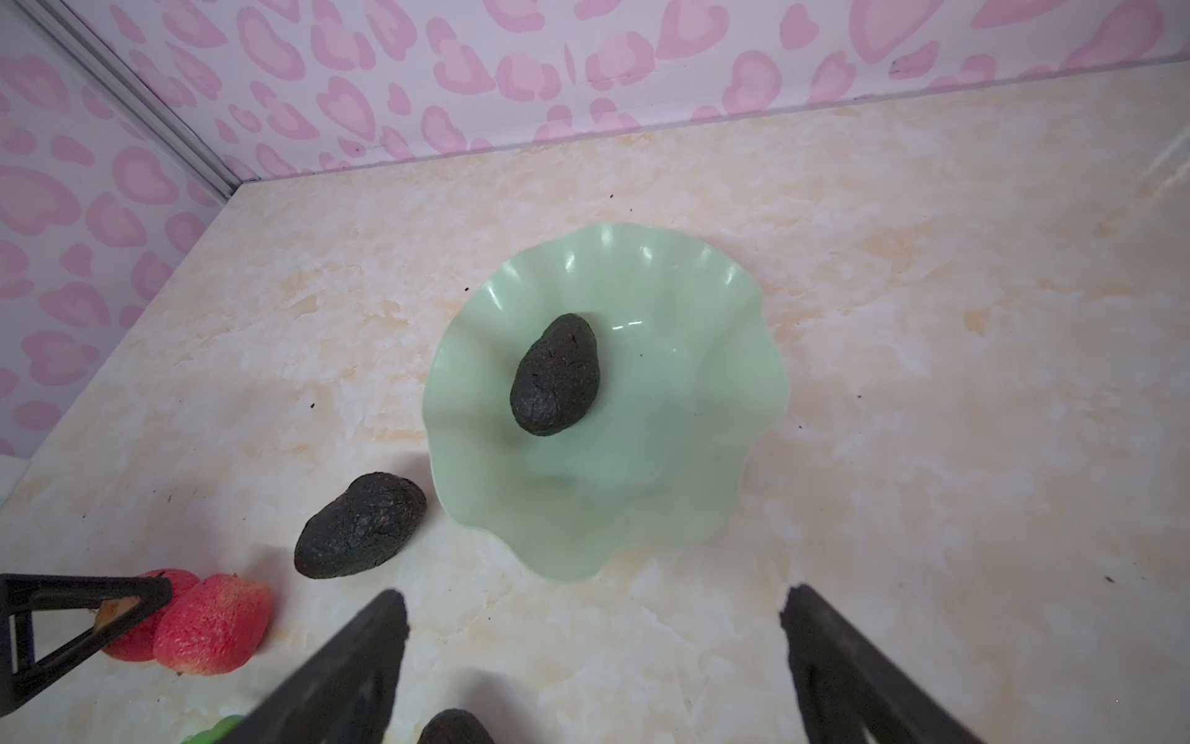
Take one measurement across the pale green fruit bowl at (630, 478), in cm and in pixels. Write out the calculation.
Real size: about 21.4 cm
Edges: (429, 452), (774, 343)
Size in the image = sqrt((774 - 429)^2 + (452 - 343)^2) = 362 px
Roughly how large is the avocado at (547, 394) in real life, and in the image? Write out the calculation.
Real size: about 8.1 cm
Edges: (524, 429), (592, 330)
Size in the image = sqrt((592 - 524)^2 + (429 - 330)^2) = 120 px
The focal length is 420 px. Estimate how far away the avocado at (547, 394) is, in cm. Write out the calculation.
Distance from the camera = focal length * real size / size in the image = 420 * 8.1 / 120 = 28.4 cm
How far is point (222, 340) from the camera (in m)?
0.461
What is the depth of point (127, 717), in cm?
28.6
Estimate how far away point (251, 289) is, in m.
0.494
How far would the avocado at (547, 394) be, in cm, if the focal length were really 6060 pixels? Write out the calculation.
Distance from the camera = focal length * real size / size in the image = 6060 * 8.1 / 120 = 409.1 cm
